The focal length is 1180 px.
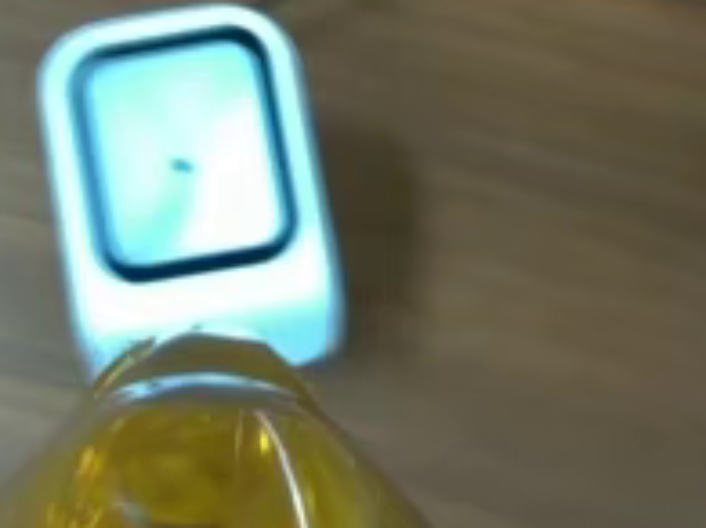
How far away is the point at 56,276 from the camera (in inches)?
18.29

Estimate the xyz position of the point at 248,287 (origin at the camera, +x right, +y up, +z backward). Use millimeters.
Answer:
(-37, -8, -406)

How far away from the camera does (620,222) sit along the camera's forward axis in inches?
19.29

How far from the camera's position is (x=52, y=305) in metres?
0.461

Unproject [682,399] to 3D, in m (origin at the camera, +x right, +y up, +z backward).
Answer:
(0.122, -0.050, -0.467)

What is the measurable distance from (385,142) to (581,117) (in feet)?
0.272

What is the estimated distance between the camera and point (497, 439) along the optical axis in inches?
17.99

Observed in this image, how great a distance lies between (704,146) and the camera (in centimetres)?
50.4

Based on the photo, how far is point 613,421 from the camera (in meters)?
0.463

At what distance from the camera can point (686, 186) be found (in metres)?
0.498

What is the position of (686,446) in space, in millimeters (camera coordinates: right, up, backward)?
(121, -67, -462)

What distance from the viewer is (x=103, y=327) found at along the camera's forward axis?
0.402m

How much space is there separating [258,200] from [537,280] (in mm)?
130

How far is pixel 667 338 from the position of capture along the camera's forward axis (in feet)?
1.560
